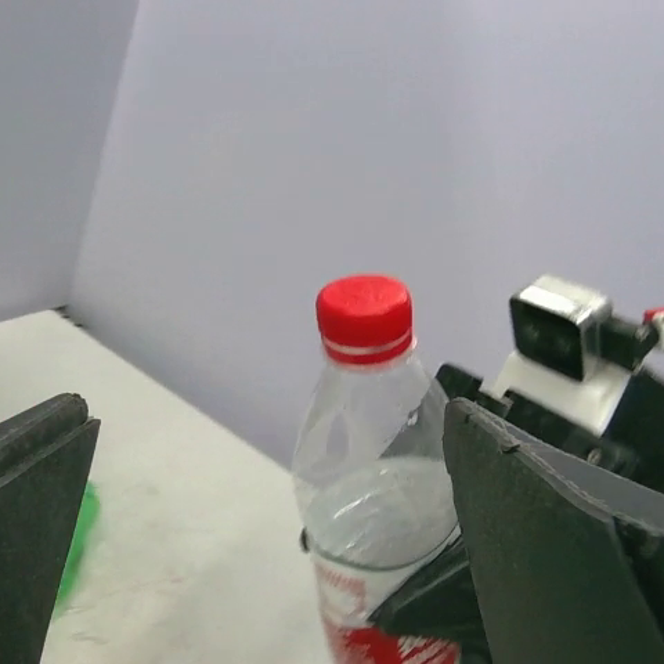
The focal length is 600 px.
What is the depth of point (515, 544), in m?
0.101
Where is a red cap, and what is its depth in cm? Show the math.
Position in the image: (363, 303)
Endpoints: (317, 320), (411, 320)
Span in pixels = 411 - 317 = 94 px
Physical span ≈ 3.0 cm
Distance = focal length × physical span / span in pixels = 600 × 3.0 / 94 = 19.1 cm
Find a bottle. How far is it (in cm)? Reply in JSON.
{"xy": [371, 477], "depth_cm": 21.9}
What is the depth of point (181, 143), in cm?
85.6
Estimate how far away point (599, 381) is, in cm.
28.0
